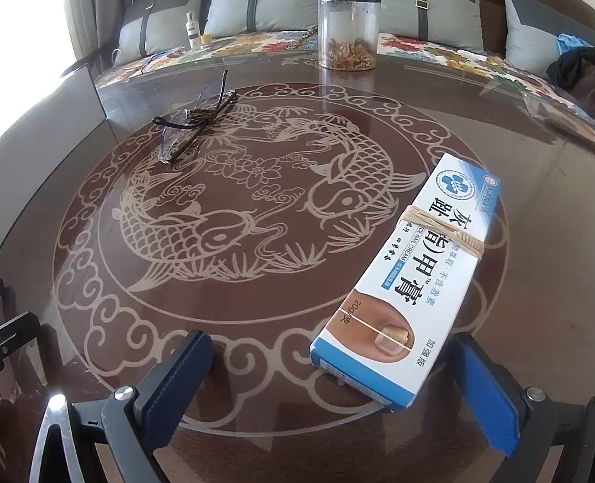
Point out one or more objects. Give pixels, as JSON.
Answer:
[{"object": "glass-topped table", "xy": [572, 286]}, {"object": "dark bag", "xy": [593, 82]}, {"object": "clear jar", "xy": [347, 28]}, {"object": "small bottle", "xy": [192, 30]}]

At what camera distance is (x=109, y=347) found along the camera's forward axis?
0.384 ft

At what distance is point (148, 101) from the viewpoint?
0.332 m

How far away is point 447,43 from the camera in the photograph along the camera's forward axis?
2.521 feet

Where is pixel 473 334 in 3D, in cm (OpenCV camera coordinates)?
(8.1, 4.3, 10.5)

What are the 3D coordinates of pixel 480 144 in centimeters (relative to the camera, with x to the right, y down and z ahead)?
(16.0, -9.0, 19.9)

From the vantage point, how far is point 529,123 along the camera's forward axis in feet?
0.777

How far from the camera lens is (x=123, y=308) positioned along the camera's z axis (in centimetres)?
13.1

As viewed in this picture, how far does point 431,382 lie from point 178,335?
11.7 centimetres

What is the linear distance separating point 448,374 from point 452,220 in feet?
0.233

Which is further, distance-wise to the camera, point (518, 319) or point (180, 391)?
point (518, 319)

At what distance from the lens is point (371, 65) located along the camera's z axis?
1.050 ft

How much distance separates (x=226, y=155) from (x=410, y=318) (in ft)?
0.579

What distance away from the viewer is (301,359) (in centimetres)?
11.0

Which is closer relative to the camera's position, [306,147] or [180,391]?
[180,391]

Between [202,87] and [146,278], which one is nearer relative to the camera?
[146,278]

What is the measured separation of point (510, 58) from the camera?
0.720 meters

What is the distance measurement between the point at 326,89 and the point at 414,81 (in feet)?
0.416
